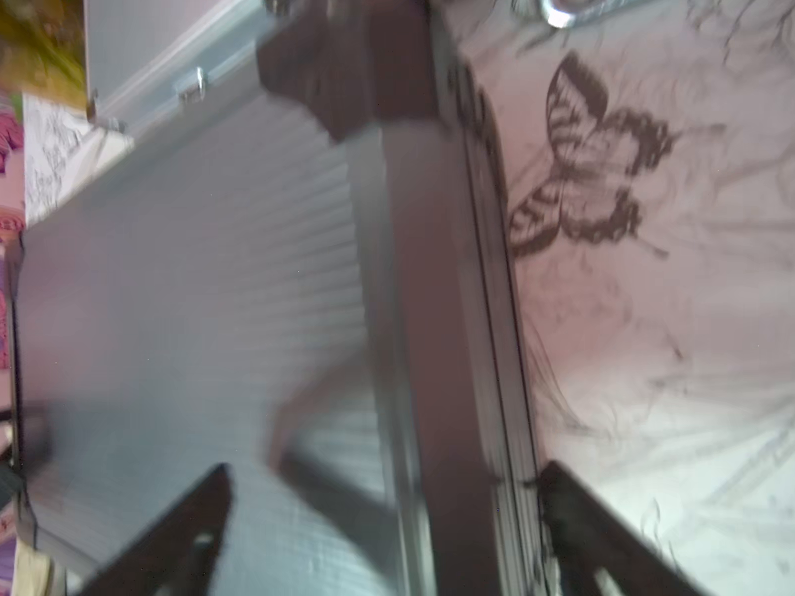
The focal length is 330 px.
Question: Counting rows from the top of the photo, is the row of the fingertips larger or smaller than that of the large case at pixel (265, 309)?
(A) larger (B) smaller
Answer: (A) larger

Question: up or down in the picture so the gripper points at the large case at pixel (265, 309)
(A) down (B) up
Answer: (B) up

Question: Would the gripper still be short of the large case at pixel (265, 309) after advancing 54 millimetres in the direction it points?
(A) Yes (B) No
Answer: (B) No

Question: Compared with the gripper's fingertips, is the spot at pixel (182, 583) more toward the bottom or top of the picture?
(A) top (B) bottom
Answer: (B) bottom

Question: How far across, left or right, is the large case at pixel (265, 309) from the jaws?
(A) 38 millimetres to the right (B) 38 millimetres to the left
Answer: (B) 38 millimetres to the left

